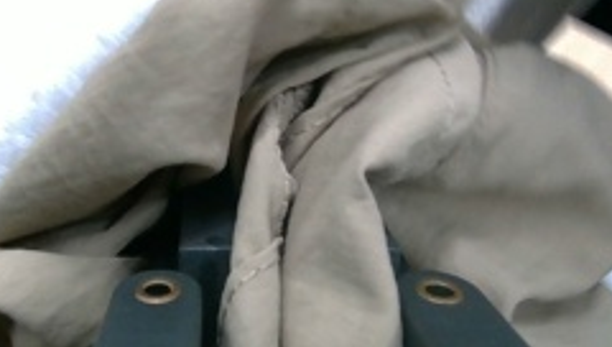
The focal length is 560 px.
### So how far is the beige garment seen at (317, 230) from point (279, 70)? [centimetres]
2.8 cm

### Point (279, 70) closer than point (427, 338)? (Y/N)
N

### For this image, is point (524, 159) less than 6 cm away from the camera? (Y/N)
N

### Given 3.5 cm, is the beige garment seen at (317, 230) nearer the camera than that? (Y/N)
N

